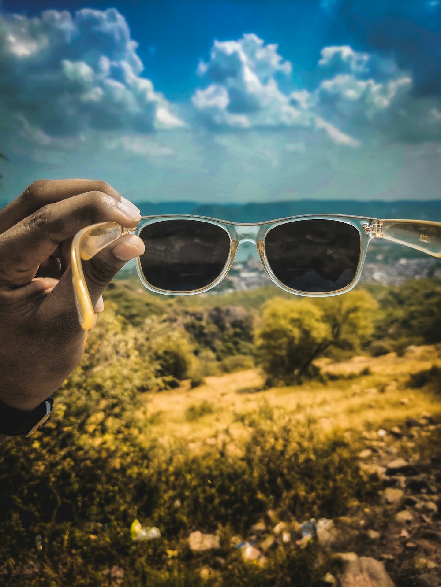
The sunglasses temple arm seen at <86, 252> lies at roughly 20.2 centimetres from the camera.
